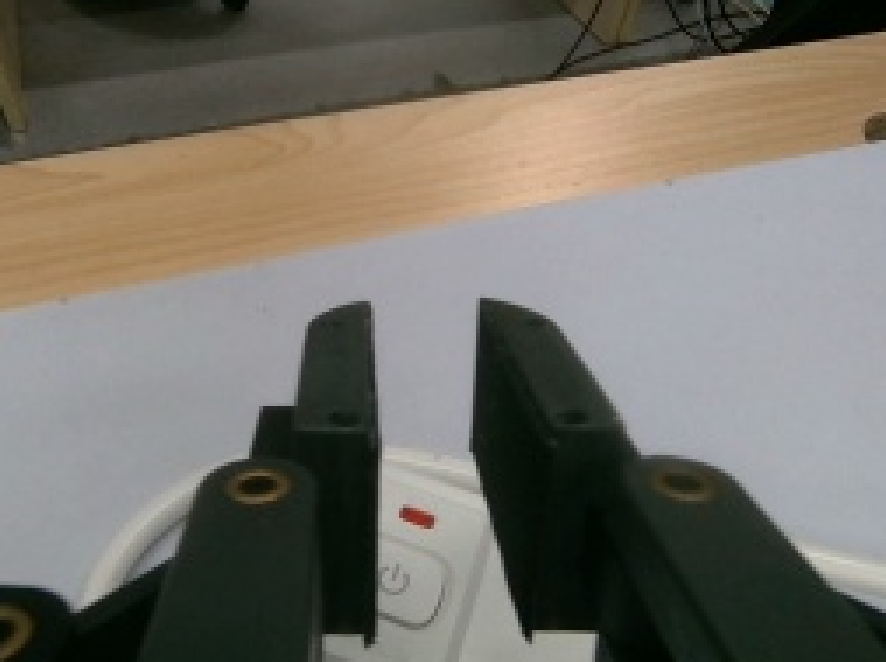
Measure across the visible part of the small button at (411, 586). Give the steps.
True size ≈ 1.4 cm
Edge pixels: (411, 548), (411, 625)
Size in pixels = 625 − 548 = 77 px
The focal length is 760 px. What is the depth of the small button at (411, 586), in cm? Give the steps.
Distance from the camera = focal length × true size ÷ size in pixels = 760 × 1.4 ÷ 77 = 13.8 cm
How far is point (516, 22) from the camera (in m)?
1.644
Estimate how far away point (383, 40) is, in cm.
157.8
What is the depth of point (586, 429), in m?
0.076
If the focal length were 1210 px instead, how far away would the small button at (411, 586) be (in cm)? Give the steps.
Distance from the camera = focal length × true size ÷ size in pixels = 1210 × 1.4 ÷ 77 = 22.0 cm
